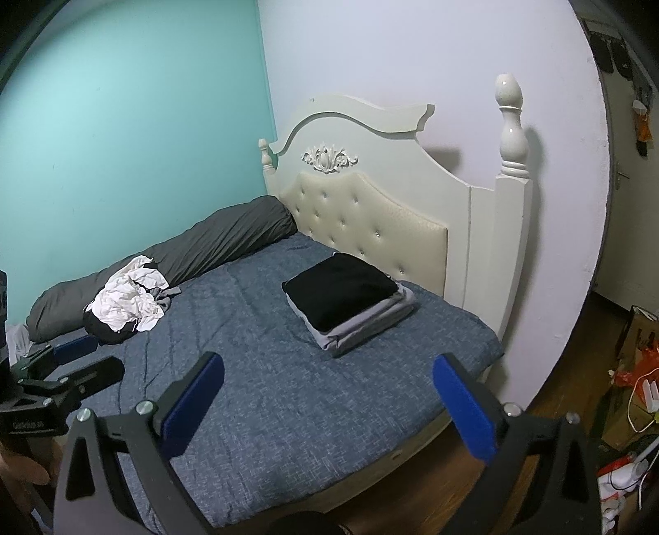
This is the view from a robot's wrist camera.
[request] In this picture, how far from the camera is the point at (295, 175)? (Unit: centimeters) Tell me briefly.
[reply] From the lens, the point at (295, 175) is about 112.2 centimeters away.
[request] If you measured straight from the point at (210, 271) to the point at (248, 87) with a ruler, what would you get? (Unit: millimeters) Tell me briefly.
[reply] Going straight from the point at (210, 271) to the point at (248, 87) covers 1132 millimeters.
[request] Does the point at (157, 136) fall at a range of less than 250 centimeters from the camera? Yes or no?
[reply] Yes
